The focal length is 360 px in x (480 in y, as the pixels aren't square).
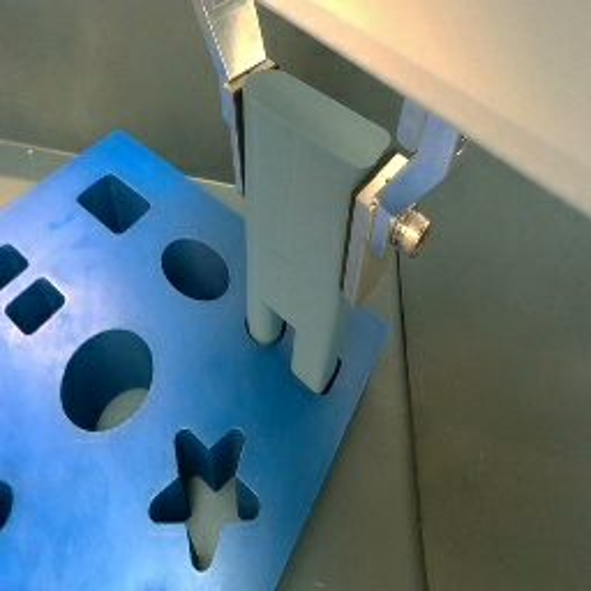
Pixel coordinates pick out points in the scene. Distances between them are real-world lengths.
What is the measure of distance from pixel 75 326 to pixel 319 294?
0.440ft

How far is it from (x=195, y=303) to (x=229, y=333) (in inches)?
0.99

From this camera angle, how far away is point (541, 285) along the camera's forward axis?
8.34 inches

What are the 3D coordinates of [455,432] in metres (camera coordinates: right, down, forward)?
(0.100, 0.062, 0.214)

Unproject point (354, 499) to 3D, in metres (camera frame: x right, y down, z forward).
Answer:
(0.039, 0.091, 0.212)

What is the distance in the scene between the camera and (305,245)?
0.14 metres

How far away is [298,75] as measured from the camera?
29.1 cm

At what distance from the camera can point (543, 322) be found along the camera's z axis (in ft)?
0.67

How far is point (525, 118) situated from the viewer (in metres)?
0.07

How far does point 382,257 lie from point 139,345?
0.14 meters

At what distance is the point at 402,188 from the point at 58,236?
0.21 m

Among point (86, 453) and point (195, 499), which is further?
point (195, 499)

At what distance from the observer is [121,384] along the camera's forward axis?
8.61 inches

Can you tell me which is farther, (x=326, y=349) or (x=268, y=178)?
(x=326, y=349)

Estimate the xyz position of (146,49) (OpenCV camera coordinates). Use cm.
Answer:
(-11.6, -15.1, 29.2)

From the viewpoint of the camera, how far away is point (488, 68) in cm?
6.6

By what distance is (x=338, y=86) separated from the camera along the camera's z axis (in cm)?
29.3

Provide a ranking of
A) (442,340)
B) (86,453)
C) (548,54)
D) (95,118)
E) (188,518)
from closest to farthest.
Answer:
(548,54)
(86,453)
(188,518)
(442,340)
(95,118)

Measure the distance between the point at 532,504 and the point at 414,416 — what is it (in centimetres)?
7.7

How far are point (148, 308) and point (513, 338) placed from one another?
212 mm

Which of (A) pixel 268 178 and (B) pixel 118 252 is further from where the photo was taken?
(B) pixel 118 252

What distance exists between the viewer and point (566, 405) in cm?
18.0

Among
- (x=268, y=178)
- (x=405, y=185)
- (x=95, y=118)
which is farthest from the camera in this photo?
(x=95, y=118)
